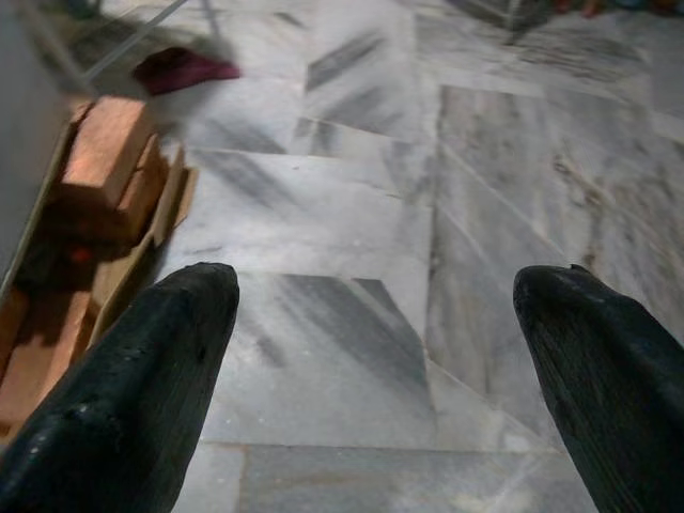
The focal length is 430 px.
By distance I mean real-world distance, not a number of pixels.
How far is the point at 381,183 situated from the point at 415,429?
1.738ft

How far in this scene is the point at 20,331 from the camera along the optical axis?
0.677m

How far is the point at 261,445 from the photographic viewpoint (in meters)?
0.708

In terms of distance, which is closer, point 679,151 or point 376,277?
point 376,277

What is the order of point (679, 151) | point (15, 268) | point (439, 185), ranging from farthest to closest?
1. point (679, 151)
2. point (439, 185)
3. point (15, 268)

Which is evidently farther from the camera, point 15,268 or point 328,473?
point 328,473

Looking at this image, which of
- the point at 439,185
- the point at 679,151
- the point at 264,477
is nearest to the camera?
the point at 264,477

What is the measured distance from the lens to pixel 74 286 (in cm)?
79.0

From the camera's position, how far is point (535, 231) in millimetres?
977

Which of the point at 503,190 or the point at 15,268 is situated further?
the point at 503,190

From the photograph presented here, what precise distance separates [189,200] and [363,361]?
0.496 metres

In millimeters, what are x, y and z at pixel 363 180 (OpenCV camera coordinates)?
(47, -166, 993)

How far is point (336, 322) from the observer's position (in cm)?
82.7

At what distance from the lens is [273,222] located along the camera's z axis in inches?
35.91

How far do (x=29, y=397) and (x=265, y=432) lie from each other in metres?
0.357

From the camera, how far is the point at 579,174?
1082 millimetres

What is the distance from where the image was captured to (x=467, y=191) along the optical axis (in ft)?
3.319

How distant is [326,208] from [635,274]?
2.293 feet

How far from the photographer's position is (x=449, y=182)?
40.15 inches

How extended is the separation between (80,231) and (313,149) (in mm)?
519

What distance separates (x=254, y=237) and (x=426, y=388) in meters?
0.449

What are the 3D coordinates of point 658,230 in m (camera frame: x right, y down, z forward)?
(0.752, -0.052, 1.022)

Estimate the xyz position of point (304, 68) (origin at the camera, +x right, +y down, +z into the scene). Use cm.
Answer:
(-10.7, -49.5, 116.1)
